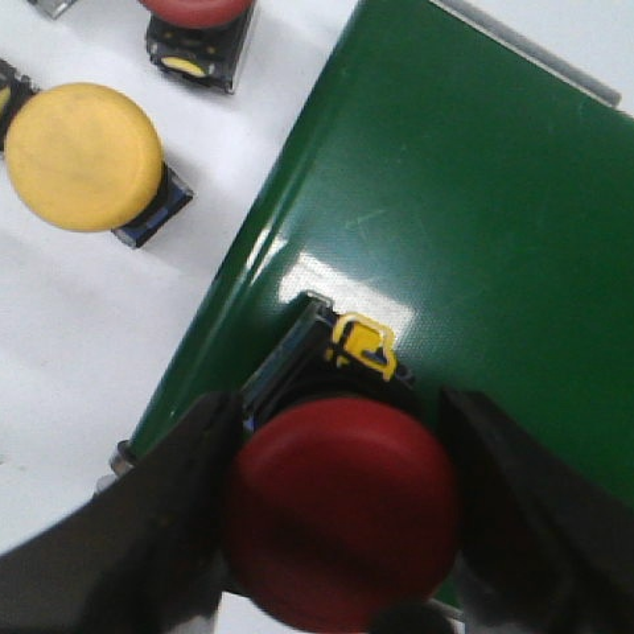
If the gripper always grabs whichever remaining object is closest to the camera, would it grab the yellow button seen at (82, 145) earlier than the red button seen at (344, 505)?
No

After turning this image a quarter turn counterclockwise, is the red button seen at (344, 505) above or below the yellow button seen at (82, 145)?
Above

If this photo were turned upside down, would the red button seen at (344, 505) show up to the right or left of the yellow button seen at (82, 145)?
Left

